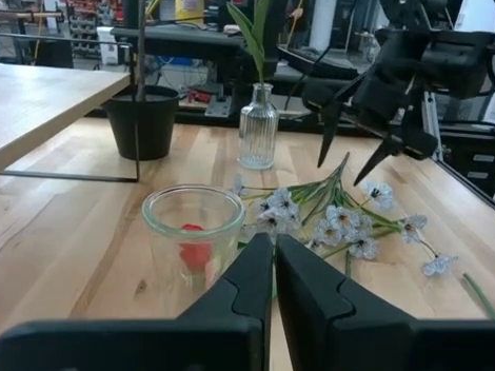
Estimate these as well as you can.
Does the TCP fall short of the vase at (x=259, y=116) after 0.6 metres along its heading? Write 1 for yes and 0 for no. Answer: 0
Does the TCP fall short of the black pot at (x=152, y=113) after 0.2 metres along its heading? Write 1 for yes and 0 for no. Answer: 1
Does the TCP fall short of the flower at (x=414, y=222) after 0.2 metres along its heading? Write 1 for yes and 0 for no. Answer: 1
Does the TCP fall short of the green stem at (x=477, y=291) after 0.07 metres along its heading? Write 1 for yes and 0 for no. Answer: 1
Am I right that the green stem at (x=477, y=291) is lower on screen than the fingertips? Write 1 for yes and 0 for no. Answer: 1
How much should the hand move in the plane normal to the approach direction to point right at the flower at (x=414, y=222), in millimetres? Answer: 201 to the right; 128 down
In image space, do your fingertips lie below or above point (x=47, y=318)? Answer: above
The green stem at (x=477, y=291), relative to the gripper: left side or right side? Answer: right
